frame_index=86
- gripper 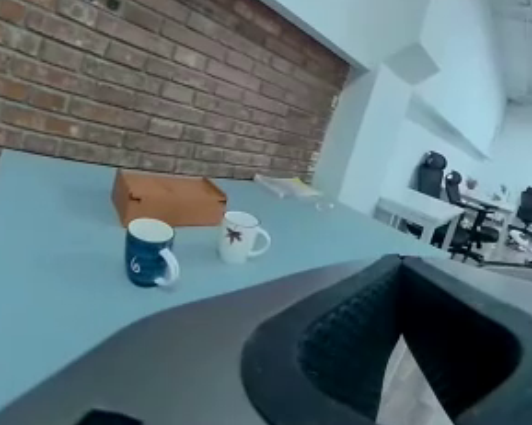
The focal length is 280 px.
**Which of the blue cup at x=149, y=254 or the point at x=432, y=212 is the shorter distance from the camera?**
the blue cup at x=149, y=254

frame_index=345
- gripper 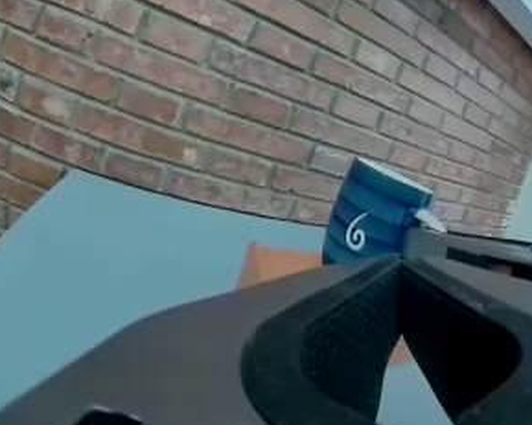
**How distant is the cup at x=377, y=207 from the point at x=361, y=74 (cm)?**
41.3 cm

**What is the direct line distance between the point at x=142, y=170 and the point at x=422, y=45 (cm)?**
60.9 cm

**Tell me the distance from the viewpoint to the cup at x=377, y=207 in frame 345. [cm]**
17.7 cm

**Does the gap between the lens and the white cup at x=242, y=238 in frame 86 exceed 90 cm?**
no

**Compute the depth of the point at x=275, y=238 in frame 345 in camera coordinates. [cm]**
53.2 cm

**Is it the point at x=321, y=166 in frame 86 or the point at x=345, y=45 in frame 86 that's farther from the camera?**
the point at x=321, y=166 in frame 86

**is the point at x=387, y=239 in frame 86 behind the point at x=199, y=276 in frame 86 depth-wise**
yes

